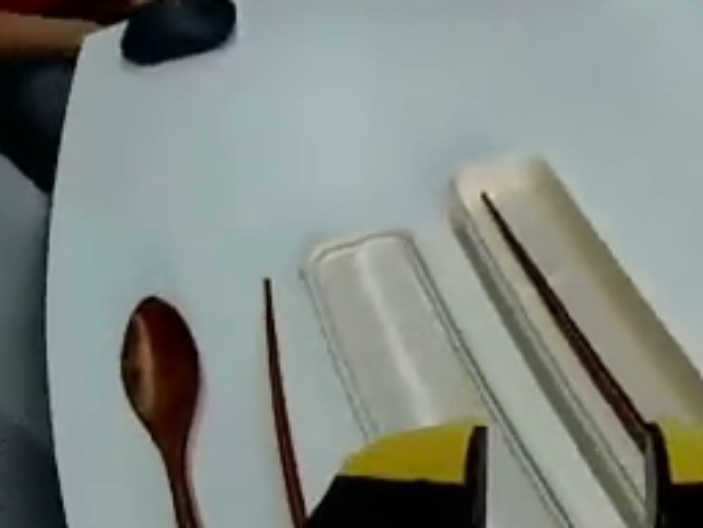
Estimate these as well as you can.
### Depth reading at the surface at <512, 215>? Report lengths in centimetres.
Seen from the camera, the surface at <512, 215> lies at a depth of 27.7 centimetres.

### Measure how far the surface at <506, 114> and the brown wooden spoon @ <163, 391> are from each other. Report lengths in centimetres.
Straight-line distance, the surface at <506, 114> to the brown wooden spoon @ <163, 391>: 25.3 centimetres.

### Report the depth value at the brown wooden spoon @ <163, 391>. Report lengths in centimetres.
From the look of it, the brown wooden spoon @ <163, 391> is 24.3 centimetres from the camera.

